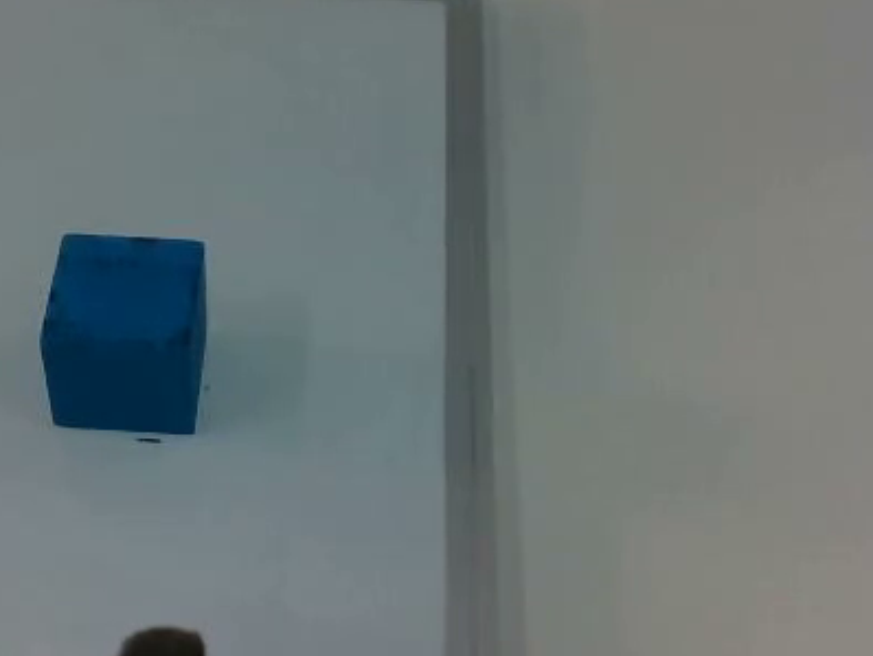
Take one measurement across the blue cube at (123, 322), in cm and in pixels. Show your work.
Physical size ≈ 6.7 cm
Edges: (118, 430), (128, 237)
Size in pixels = √((128 - 118)² + (430 - 237)²) = 193 px
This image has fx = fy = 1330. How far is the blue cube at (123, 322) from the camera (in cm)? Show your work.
Depth = focal length × physical size / size in pixels = 1330 × 6.7 / 193 = 46.2 cm
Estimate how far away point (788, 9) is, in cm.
62.1
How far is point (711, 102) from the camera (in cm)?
58.2
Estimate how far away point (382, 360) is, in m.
0.487
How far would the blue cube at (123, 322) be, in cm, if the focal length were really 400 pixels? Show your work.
Depth = focal length × physical size / size in pixels = 400 × 6.7 / 193 = 13.9 cm
